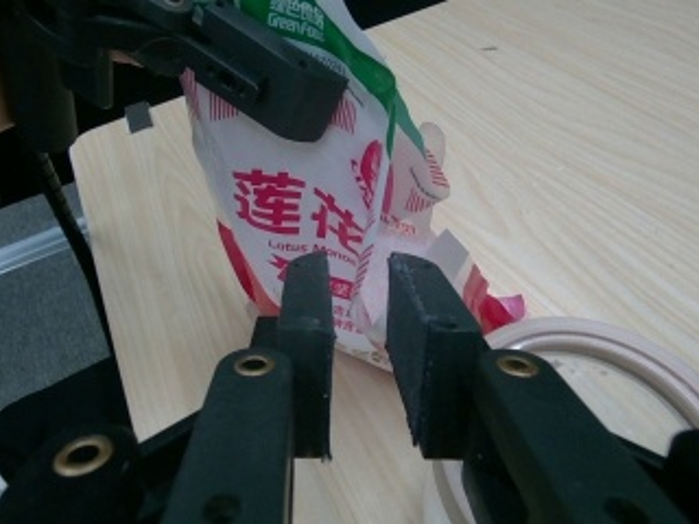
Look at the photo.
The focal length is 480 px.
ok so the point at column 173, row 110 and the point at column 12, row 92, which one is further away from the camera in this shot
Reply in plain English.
The point at column 173, row 110, it's more distant.
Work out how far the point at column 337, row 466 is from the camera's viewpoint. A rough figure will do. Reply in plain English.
Maybe 22 centimetres.
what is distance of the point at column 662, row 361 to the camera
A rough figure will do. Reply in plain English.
Maybe 14 centimetres.
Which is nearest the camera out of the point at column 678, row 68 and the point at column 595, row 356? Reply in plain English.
It looks like the point at column 595, row 356 is nearer.
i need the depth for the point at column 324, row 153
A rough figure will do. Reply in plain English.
Its depth is about 14 centimetres.
